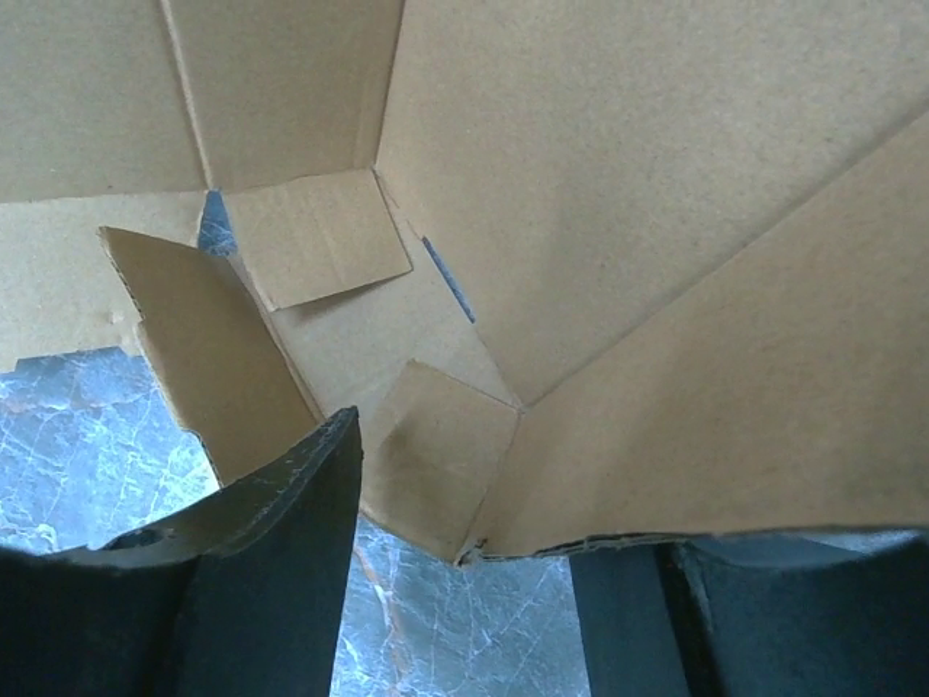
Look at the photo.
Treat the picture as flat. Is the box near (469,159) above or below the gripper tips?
above
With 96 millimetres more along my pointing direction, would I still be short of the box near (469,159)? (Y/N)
N
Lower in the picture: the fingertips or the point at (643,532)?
the point at (643,532)
